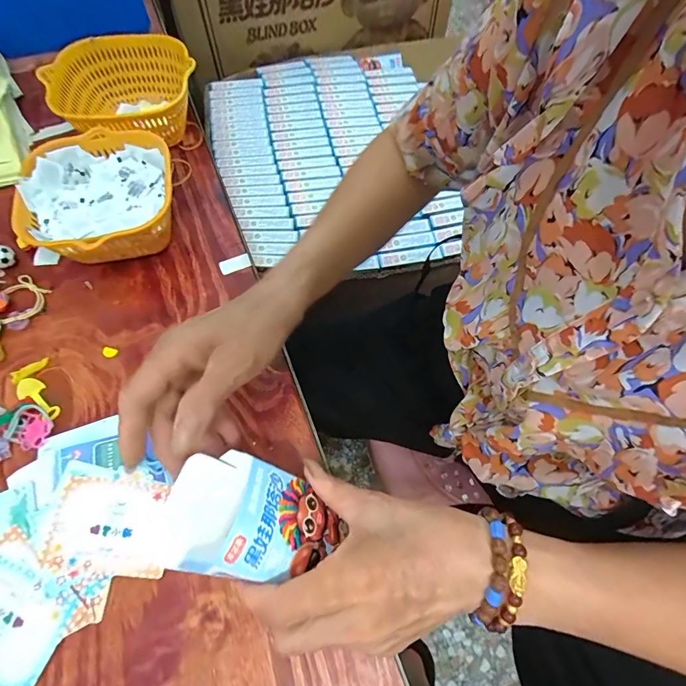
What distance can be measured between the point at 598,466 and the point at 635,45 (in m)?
0.224

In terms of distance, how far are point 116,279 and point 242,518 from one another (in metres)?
0.295

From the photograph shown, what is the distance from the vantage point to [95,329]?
360 millimetres

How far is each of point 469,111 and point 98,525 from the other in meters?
0.404

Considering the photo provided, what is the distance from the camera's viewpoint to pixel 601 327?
20.8cm

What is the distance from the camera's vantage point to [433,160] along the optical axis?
0.328 meters

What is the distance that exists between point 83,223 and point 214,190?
0.143m

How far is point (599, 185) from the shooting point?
7.35 inches

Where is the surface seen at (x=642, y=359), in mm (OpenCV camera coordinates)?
(150, 8, 189)

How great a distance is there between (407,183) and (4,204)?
1.451 feet

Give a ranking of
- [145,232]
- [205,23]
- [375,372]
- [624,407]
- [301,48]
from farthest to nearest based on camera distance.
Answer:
[301,48] > [205,23] > [375,372] > [145,232] > [624,407]

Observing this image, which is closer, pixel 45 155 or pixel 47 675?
pixel 47 675

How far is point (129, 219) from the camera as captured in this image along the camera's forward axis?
1.230 feet

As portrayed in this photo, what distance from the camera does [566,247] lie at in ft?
0.697

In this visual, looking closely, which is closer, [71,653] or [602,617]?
[602,617]

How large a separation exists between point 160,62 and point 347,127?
11.36 inches

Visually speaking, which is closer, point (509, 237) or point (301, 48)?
point (509, 237)

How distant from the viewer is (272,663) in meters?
0.260

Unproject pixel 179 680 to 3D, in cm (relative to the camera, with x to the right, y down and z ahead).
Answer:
(-11.0, 22.8, 25.5)

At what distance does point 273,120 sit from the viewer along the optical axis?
0.640 metres

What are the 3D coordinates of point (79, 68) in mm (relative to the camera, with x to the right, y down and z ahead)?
(-315, -328, 451)

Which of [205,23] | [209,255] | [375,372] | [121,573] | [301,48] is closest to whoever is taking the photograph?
[121,573]

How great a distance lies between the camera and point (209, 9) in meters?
0.622
